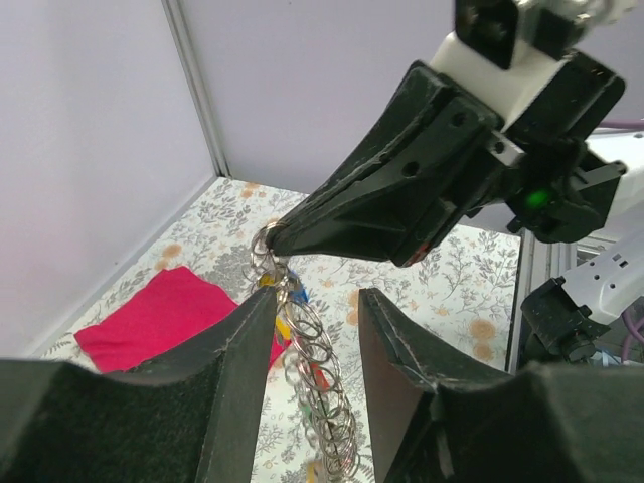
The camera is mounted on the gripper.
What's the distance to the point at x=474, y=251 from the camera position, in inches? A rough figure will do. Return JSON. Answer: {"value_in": 29}
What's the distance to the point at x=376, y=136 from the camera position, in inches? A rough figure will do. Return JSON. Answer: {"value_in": 8}
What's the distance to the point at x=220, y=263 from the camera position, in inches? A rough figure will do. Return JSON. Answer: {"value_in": 30}
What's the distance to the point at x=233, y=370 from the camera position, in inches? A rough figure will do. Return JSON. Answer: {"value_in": 3}
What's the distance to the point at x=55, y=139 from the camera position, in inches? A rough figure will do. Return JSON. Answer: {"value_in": 25}
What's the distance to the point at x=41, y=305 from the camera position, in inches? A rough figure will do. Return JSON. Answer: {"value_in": 26}
